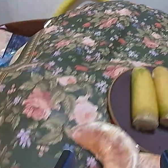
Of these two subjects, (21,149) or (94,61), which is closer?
(21,149)

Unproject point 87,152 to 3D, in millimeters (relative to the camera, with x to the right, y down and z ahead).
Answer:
(3, 83, 200)

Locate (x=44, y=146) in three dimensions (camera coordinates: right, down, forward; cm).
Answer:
(-5.2, 7.4, 20.2)

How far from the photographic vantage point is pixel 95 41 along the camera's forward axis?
47.5 centimetres

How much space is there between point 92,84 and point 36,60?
228mm

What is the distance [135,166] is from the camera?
0.156 m

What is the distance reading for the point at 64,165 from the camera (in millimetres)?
96

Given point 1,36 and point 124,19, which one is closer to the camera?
point 124,19

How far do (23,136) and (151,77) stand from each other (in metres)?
0.214

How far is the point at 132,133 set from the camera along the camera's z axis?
0.710 ft

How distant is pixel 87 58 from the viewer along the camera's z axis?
41.0 centimetres

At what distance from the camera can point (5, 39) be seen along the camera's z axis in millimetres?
825

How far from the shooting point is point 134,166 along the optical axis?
0.156m

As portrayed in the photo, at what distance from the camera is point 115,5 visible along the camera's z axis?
1.993 feet

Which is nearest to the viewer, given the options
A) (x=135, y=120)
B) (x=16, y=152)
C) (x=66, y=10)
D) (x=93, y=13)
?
(x=16, y=152)

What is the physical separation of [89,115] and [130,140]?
81 mm

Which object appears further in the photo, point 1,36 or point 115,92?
point 1,36

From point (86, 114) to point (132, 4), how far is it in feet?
1.820

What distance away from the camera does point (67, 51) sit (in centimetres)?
40.1

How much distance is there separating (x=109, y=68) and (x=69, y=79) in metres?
0.095

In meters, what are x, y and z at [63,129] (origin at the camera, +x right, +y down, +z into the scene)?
(-0.028, 0.060, 0.227)

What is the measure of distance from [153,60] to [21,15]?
1398 millimetres

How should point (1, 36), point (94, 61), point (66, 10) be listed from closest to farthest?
point (94, 61) < point (1, 36) < point (66, 10)
